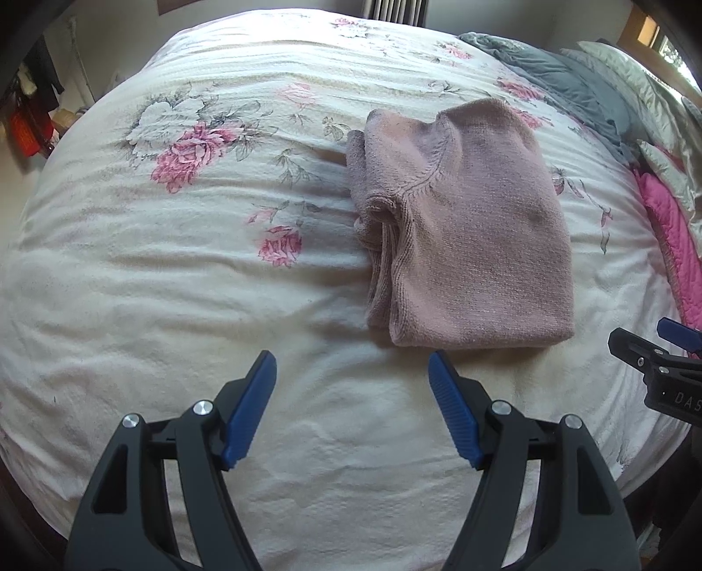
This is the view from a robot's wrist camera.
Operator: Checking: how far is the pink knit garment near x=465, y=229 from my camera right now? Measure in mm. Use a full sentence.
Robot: The distance from the camera to the pink knit garment near x=465, y=229 comes out to 215 mm.
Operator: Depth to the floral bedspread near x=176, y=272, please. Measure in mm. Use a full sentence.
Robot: Measured from the camera, the floral bedspread near x=176, y=272 is 190 mm away.
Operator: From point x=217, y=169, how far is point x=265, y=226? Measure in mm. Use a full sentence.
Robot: Taking depth into account, point x=217, y=169 and point x=265, y=226 are 97 mm apart.
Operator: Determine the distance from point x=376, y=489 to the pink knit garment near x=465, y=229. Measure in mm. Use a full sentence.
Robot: Measured in 3D, the distance from point x=376, y=489 to the pink knit garment near x=465, y=229 is 229 mm.
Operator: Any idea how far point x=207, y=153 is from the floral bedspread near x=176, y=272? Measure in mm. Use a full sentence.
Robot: The distance from point x=207, y=153 to the floral bedspread near x=176, y=272 is 156 mm.
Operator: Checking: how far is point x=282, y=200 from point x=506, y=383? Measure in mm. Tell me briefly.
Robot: distance from point x=282, y=200 to point x=506, y=383 is roughly 275 mm
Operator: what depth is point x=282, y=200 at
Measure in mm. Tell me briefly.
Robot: Point x=282, y=200 has a depth from the camera of 246 mm.
